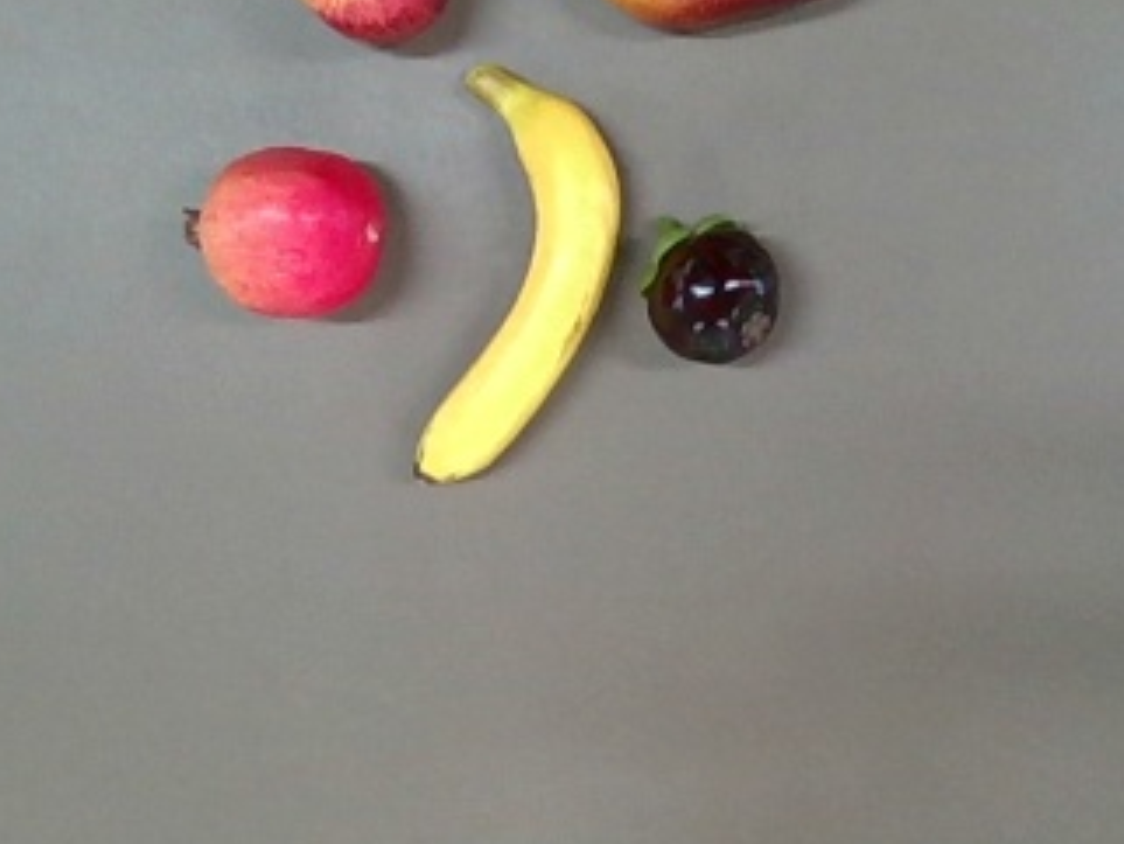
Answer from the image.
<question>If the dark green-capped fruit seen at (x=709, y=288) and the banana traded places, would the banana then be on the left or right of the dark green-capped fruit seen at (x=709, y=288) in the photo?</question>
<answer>right</answer>
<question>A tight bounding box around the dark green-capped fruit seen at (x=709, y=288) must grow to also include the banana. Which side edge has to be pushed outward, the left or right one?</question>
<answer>left</answer>
